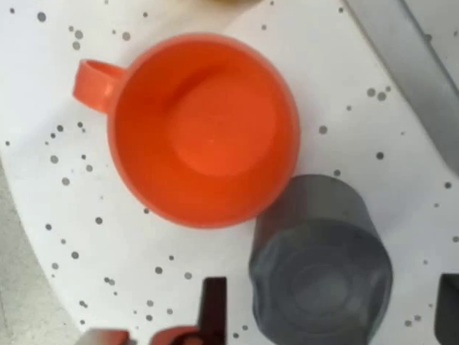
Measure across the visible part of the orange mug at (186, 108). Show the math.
Real size: about 5.8 cm
Endpoints: (169, 39), (218, 228)
Size in pixels = sqrt((218 - 169)^2 + (228 - 39)^2) = 195 px
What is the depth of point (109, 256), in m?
0.219
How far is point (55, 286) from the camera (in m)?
0.226
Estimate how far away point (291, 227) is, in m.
0.148
